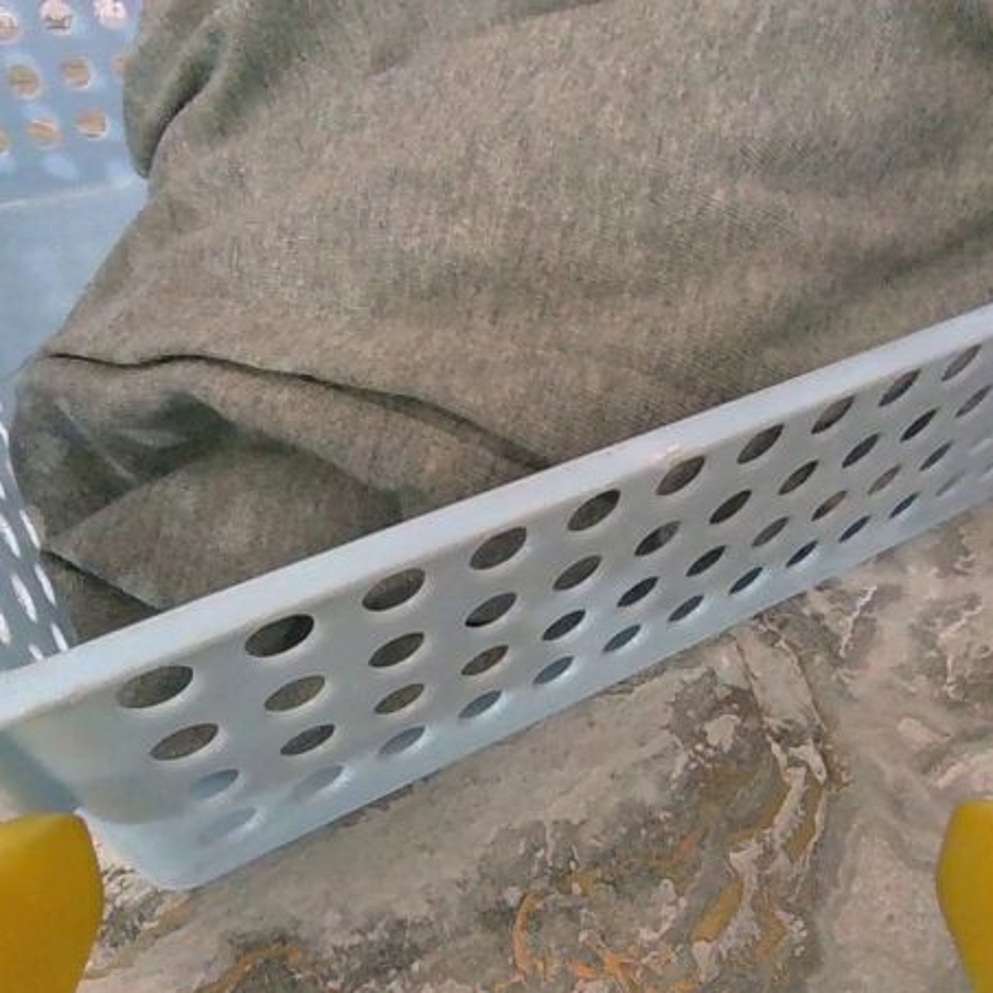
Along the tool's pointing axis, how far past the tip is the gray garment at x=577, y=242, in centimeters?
6
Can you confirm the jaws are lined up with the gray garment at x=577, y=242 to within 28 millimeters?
nope
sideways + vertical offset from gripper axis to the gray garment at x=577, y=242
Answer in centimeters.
right by 1, then up by 6
